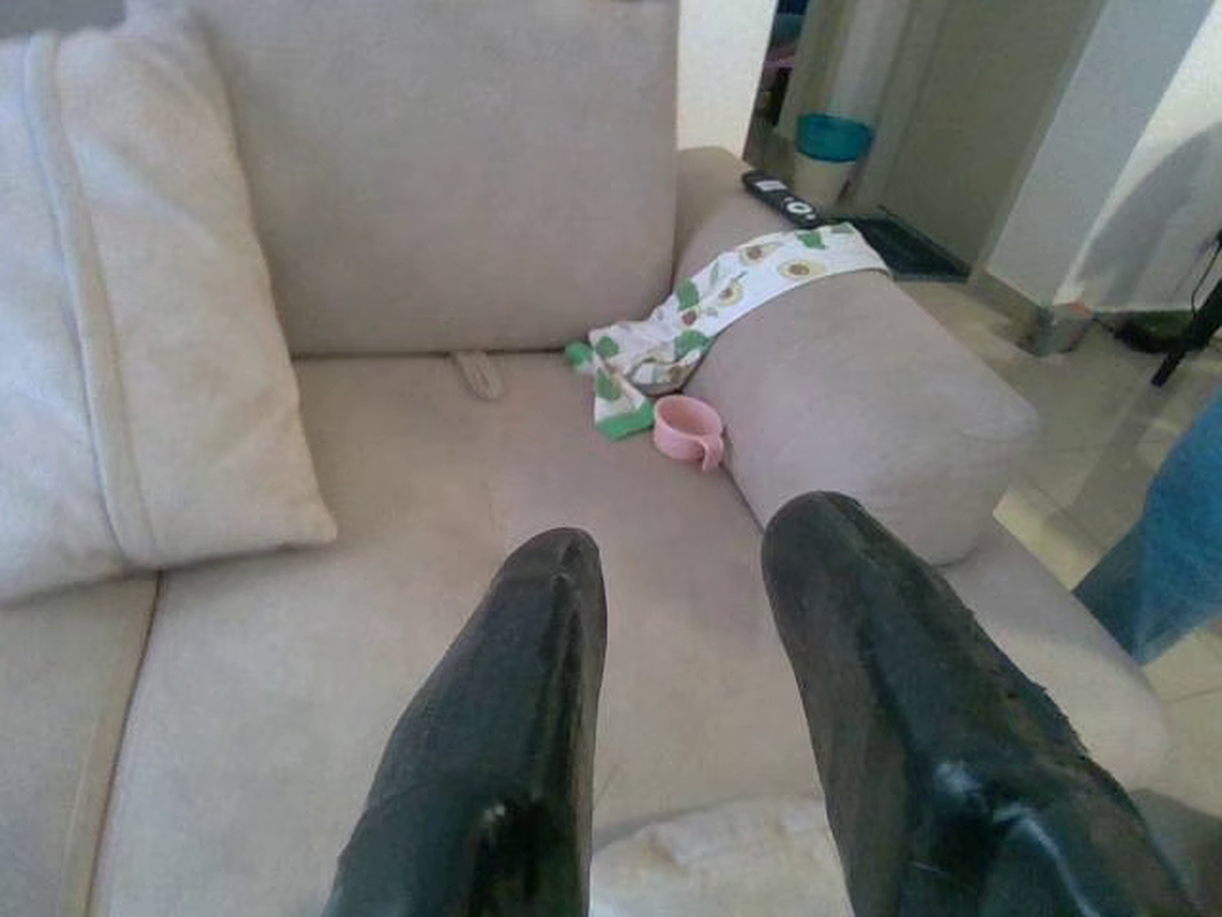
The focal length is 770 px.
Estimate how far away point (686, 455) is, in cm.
82.3
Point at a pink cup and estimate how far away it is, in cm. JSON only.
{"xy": [686, 430], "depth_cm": 83.2}
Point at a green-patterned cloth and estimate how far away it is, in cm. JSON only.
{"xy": [736, 295], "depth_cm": 87.3}
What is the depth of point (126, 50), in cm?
67.7
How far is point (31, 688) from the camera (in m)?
0.532
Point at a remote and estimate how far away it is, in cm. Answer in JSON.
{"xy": [781, 188], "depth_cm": 99.3}
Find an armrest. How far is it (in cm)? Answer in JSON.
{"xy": [860, 383], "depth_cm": 72.7}
